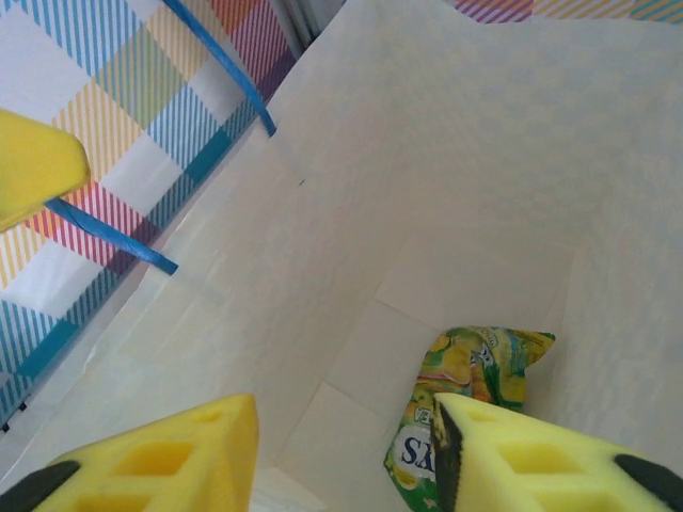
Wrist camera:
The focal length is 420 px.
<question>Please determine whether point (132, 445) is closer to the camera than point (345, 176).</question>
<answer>yep</answer>
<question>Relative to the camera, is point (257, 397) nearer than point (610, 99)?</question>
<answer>nope</answer>
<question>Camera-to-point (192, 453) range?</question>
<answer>2.6 inches</answer>
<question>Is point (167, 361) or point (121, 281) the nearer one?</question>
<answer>point (167, 361)</answer>
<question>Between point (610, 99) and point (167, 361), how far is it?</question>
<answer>9.1 inches</answer>
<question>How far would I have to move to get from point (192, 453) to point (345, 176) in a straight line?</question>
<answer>8.6 inches</answer>
